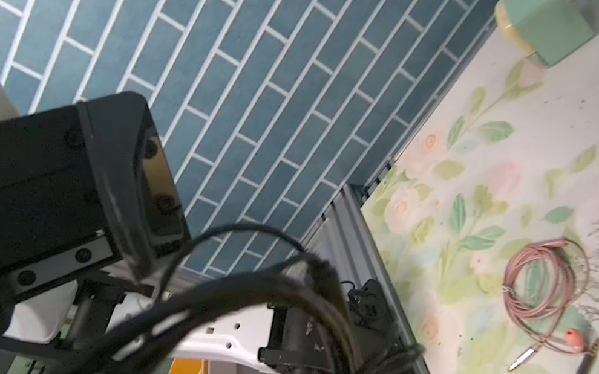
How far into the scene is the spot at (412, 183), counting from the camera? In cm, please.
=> 55.0cm.
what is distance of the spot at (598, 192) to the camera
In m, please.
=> 0.331m.
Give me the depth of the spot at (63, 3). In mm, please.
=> 519mm.
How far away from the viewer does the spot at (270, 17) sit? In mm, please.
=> 555mm.
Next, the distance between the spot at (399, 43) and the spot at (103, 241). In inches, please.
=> 21.1in.
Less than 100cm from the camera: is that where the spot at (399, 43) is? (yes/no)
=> Yes.
